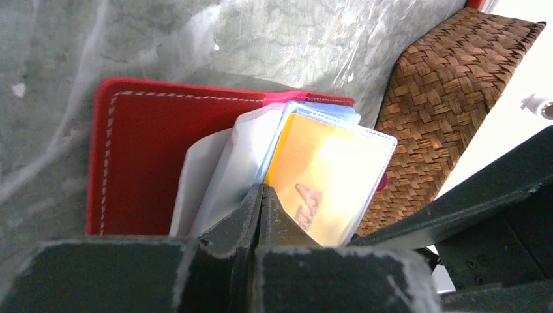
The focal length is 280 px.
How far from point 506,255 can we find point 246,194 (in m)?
0.146

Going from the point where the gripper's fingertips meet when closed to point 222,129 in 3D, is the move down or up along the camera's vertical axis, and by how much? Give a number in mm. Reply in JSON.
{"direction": "up", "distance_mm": 28}

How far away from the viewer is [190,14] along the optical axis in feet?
0.260

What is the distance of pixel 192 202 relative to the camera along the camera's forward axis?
0.353 ft

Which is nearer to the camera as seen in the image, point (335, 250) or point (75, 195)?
point (335, 250)

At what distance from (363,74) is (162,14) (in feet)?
0.507

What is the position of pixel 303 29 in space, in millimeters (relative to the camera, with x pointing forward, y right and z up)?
(121, 12, 56)

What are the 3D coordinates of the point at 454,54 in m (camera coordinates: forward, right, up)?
(0.225, 0.144, 0.084)

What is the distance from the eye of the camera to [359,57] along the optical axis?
178mm

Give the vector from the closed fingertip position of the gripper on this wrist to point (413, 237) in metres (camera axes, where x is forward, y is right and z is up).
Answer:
(0.005, 0.082, -0.026)

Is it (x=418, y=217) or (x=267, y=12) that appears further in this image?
(x=418, y=217)

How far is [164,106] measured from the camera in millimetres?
84

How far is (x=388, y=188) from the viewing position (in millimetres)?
299

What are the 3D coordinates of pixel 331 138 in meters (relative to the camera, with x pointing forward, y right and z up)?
(0.143, 0.028, 0.010)

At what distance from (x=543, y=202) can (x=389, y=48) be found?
135 millimetres

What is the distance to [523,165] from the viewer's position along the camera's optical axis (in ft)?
0.443

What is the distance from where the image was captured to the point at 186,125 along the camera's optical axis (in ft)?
0.308

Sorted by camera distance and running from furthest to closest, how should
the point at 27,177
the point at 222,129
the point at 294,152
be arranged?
1. the point at 294,152
2. the point at 222,129
3. the point at 27,177

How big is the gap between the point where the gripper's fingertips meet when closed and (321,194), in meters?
0.031

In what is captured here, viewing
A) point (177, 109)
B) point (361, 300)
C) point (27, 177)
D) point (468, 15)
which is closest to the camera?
point (361, 300)

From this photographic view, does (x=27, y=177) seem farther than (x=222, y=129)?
No

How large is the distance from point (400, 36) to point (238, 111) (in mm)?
170

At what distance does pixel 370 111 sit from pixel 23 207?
233 millimetres

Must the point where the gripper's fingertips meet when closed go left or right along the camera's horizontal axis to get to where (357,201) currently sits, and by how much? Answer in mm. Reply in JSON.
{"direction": "right", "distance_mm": 49}

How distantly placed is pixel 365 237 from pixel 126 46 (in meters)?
0.144

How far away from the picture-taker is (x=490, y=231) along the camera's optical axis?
15.8cm

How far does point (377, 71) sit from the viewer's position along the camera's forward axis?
21.3 cm
